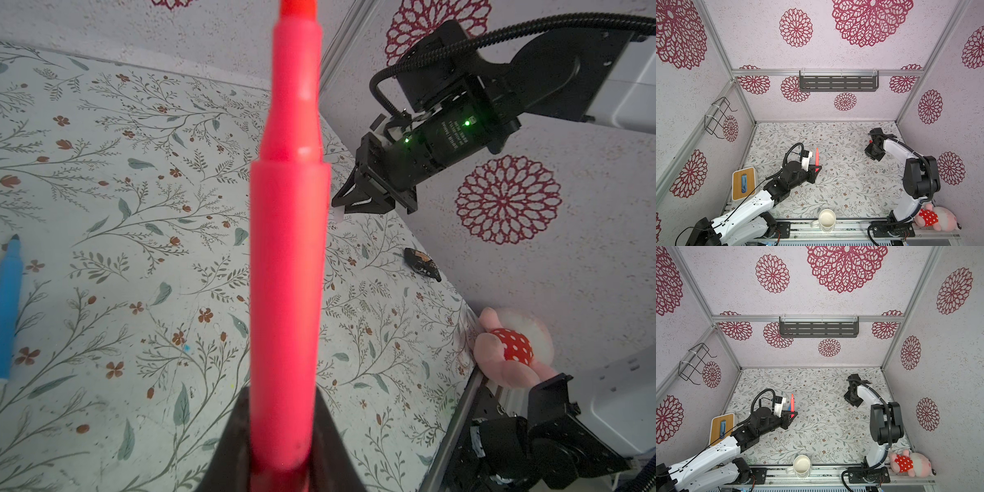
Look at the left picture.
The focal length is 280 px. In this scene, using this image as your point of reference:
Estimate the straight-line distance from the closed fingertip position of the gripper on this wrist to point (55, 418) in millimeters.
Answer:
214

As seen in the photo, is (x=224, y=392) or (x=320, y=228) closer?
(x=320, y=228)

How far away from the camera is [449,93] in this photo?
0.981 feet

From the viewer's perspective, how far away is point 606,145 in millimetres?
543

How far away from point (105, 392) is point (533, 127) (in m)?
0.751

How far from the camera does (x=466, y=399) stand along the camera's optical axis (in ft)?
1.588

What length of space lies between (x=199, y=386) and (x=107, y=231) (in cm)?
18.2

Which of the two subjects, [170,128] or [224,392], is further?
[170,128]

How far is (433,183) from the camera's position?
2.310 feet

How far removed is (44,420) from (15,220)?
0.570 ft

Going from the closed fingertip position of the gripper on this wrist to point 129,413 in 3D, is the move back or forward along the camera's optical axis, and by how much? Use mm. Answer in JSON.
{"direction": "forward", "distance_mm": 110}

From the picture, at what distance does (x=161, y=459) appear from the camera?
0.204 meters

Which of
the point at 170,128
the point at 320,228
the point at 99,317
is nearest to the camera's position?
the point at 320,228

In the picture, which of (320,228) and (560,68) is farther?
(560,68)

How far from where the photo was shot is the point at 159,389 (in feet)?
0.739

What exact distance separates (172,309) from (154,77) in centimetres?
40.8

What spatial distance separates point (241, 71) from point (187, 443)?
0.680 meters

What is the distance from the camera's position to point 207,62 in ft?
1.805

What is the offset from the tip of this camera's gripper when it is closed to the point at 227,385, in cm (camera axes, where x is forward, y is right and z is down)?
(17.0, -8.5, 8.1)

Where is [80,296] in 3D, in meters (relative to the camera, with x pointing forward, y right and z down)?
(0.219, -0.228, 0.044)

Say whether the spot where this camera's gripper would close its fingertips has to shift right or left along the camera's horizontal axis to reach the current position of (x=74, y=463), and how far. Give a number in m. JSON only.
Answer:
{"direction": "left", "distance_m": 0.164}

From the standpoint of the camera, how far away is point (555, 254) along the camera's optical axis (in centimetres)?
61.1

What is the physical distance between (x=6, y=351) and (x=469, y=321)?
69.9cm

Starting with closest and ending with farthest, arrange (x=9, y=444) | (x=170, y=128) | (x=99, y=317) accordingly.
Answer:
1. (x=9, y=444)
2. (x=99, y=317)
3. (x=170, y=128)

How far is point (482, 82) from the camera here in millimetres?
282

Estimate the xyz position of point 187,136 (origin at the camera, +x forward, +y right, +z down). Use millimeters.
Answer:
(412, -228, -166)

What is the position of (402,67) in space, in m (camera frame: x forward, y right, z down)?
(0.303, 0.074, -0.175)
